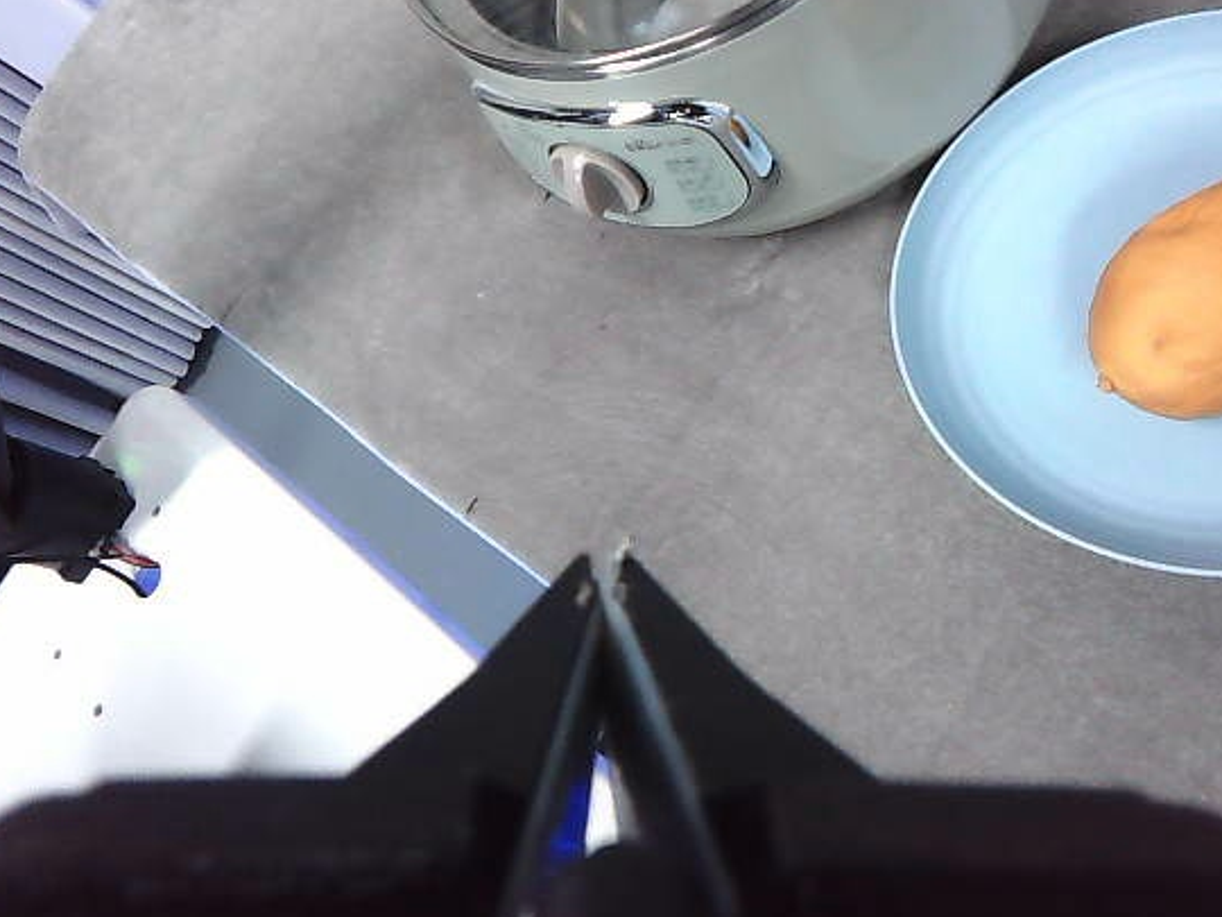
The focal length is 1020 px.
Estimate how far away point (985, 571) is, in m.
0.36
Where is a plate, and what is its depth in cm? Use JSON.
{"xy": [1182, 103], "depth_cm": 37.3}
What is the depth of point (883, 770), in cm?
35.0
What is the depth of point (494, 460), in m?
0.47
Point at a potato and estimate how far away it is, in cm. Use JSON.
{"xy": [1202, 302], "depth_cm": 30.2}
